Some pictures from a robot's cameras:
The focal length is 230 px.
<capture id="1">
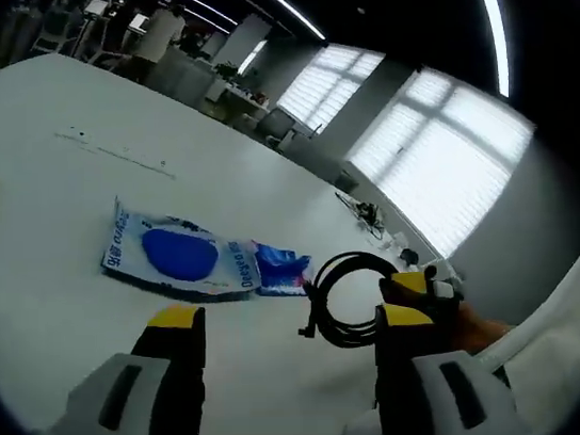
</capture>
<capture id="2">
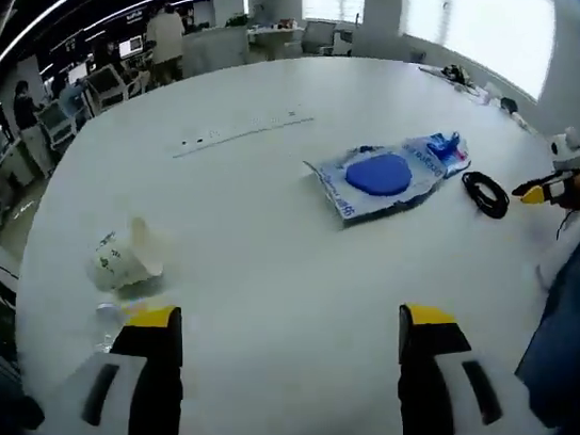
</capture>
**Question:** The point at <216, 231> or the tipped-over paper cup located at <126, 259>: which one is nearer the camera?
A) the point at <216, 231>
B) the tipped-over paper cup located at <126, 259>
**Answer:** B

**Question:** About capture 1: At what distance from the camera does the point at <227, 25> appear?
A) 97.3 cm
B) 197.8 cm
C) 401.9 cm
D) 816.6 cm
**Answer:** C

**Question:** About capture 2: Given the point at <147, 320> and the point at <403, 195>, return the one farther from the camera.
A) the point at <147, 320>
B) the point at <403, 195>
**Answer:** B

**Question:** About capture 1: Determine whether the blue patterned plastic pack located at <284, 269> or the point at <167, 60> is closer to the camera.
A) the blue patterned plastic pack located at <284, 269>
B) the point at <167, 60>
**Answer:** A

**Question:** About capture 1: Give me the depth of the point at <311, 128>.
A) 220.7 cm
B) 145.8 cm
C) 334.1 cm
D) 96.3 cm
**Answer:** C

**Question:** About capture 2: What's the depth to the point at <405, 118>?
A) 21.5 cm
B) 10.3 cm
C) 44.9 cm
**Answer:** C

